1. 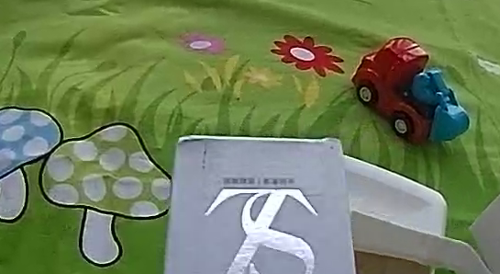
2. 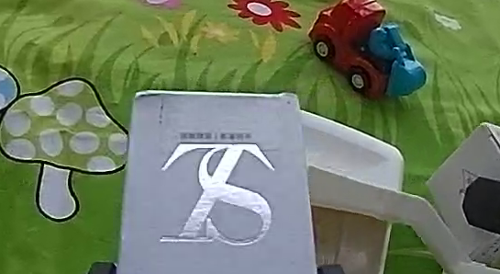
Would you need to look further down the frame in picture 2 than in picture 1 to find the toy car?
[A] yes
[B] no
B
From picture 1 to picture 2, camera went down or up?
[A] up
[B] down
B
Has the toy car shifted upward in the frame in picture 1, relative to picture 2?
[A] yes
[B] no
B
